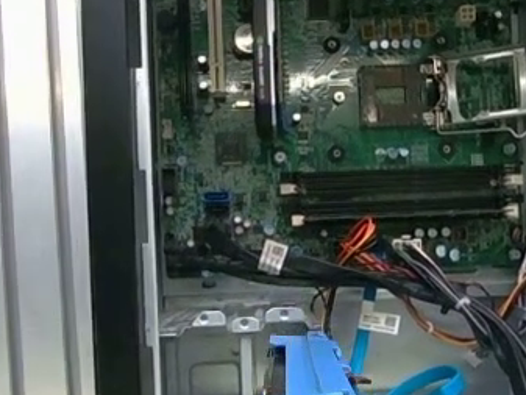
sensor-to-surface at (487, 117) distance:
16 inches
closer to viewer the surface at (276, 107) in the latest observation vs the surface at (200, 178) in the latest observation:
The surface at (276, 107) in the latest observation
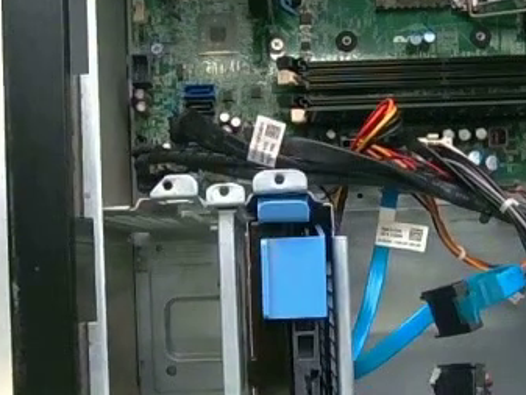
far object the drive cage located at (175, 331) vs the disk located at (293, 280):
The drive cage
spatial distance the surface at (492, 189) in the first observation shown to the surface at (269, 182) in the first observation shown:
6 inches
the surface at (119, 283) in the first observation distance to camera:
10 inches
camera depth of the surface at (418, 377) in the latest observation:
14 inches
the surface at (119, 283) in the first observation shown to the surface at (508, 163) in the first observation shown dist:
11 inches
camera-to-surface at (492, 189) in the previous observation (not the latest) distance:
16 inches
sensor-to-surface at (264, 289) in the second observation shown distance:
8 inches
